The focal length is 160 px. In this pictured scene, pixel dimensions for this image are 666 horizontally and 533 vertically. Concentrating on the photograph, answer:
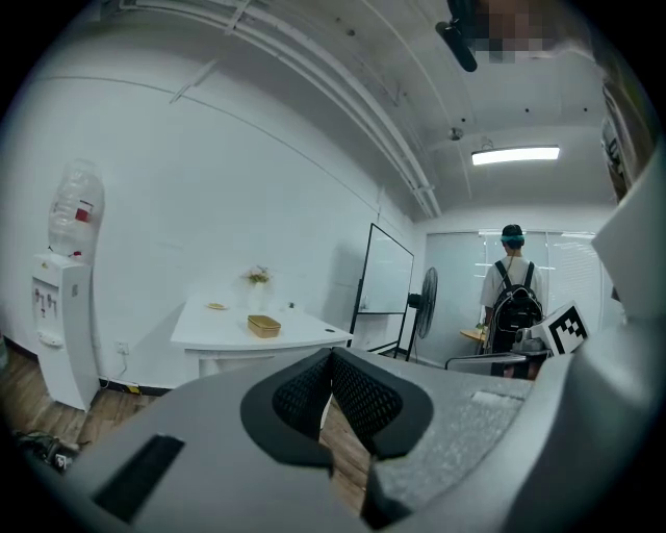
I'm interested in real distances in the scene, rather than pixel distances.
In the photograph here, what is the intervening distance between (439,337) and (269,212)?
3.244m

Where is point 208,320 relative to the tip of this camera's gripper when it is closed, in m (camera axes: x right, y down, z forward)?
(-0.614, 0.207, 0.528)

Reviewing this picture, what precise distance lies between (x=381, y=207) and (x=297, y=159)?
1.493 m

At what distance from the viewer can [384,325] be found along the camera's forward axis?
251.9cm

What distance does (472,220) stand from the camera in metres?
2.341

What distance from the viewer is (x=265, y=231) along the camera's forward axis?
1.154 m

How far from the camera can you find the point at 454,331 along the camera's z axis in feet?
7.367

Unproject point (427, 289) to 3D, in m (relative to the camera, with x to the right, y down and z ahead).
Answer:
(1.068, 0.255, 1.603)

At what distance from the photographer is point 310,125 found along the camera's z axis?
4.499ft

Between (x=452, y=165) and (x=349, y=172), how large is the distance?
2389mm

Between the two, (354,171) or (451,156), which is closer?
(354,171)

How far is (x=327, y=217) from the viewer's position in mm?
1571

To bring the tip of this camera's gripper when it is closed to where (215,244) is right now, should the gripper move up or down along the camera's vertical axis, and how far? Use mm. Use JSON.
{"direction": "up", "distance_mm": 209}

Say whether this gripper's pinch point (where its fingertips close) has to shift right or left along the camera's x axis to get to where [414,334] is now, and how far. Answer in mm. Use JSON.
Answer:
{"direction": "right", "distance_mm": 959}

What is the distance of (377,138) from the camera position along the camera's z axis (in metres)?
1.549

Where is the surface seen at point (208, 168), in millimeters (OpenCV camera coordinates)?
(-860, -693, 823)

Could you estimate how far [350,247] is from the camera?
1.824m

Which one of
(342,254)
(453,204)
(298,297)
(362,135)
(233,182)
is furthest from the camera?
(453,204)

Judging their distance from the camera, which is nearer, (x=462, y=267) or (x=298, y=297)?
(x=298, y=297)

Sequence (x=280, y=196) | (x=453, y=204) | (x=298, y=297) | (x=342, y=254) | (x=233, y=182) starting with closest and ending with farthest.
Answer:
1. (x=233, y=182)
2. (x=280, y=196)
3. (x=298, y=297)
4. (x=342, y=254)
5. (x=453, y=204)

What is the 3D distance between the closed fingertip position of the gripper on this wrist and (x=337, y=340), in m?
0.839

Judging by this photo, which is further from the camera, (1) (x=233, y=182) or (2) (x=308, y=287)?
(2) (x=308, y=287)

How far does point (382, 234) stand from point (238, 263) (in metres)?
1.472

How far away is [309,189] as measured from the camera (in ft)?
4.638

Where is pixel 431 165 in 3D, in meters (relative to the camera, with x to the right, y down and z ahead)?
(1.858, -1.917, 2.354)

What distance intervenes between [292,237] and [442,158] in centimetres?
326.7

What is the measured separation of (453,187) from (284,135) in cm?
343.2
